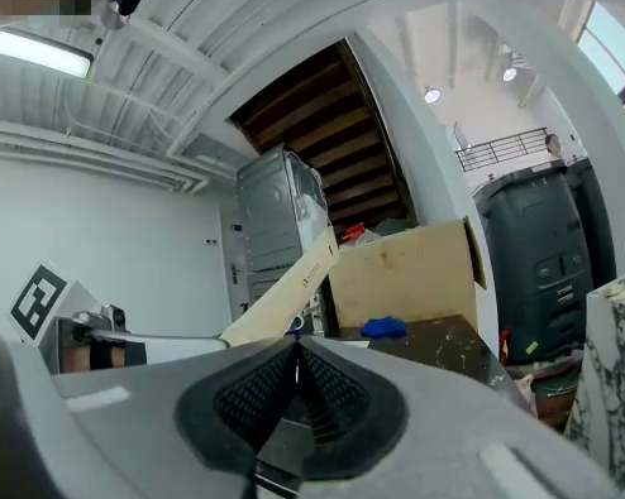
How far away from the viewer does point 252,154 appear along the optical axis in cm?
213.6

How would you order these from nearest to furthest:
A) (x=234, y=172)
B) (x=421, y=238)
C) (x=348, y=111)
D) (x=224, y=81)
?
(x=421, y=238) → (x=224, y=81) → (x=348, y=111) → (x=234, y=172)

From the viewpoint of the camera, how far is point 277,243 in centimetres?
117.6

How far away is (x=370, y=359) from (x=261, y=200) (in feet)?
4.232

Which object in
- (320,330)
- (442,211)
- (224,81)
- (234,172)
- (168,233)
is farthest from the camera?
(234,172)

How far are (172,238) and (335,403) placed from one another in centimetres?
270.3

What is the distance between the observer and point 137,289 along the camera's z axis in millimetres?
1582

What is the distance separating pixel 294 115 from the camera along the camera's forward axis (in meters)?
1.617

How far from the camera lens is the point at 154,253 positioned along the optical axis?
72.69 inches

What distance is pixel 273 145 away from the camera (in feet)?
6.217

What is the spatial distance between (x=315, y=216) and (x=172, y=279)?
1.953 m

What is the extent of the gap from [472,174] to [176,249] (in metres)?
6.184

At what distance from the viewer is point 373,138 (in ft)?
5.570

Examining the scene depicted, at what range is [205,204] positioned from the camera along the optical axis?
8.586 feet

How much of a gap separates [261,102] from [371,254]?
5.956 ft

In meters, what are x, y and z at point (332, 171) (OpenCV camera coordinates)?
(0.236, -0.923, 2.145)

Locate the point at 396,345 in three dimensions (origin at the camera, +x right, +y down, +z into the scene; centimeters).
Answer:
(22.5, 25.5, 45.9)

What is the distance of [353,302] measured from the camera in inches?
27.70

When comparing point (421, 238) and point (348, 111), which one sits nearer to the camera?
point (421, 238)

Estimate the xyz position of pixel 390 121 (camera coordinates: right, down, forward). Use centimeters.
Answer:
(78.5, -125.9, 161.5)

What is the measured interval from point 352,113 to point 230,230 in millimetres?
2417

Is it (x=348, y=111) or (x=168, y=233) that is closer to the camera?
(x=348, y=111)
